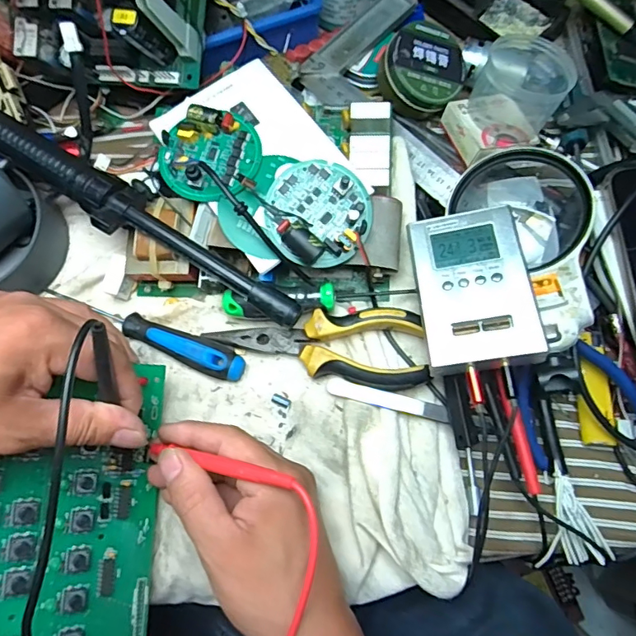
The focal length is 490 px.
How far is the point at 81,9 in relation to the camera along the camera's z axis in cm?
35.1

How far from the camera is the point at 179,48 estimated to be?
1.170 ft

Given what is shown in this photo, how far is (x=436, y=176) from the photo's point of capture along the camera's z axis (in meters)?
0.380

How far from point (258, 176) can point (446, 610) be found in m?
0.315

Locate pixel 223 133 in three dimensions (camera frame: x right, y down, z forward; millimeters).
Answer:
(-67, -131, 346)

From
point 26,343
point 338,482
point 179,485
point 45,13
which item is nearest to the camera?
point 26,343

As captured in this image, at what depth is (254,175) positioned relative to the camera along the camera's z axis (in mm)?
339

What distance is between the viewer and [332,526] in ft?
1.016

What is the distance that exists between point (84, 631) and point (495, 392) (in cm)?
28.6

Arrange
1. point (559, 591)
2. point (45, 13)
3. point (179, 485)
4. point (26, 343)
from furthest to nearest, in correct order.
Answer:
1. point (559, 591)
2. point (45, 13)
3. point (179, 485)
4. point (26, 343)

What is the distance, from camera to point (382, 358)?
345 millimetres

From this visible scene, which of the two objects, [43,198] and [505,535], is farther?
[43,198]

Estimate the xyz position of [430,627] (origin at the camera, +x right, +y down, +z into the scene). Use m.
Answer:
(0.073, 0.200, 0.315)

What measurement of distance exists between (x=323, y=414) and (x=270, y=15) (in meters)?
0.315

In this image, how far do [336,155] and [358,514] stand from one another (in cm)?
24.8

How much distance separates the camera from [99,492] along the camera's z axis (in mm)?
295

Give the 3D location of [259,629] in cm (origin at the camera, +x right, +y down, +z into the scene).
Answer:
(-3.0, 15.7, 24.6)

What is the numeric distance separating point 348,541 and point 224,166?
26.1 centimetres

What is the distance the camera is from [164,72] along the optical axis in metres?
0.372

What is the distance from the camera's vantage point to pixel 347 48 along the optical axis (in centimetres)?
40.3

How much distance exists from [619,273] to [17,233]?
1.375 feet

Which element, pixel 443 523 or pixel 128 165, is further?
pixel 128 165

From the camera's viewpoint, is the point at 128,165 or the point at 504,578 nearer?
the point at 504,578
